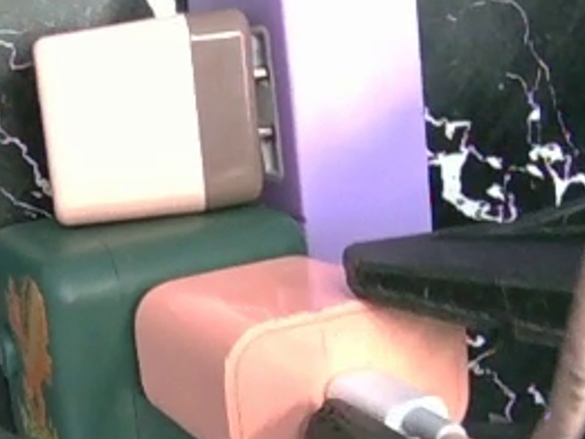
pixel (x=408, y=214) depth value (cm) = 22.5
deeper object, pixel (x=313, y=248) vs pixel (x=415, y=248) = pixel (x=313, y=248)
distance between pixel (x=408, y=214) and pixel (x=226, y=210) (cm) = 4.1
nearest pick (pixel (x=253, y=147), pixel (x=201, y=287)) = pixel (x=201, y=287)
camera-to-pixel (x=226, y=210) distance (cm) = 21.0
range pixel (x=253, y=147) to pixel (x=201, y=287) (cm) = 4.3
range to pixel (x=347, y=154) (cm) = 21.5
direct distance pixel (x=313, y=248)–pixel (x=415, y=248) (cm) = 5.2
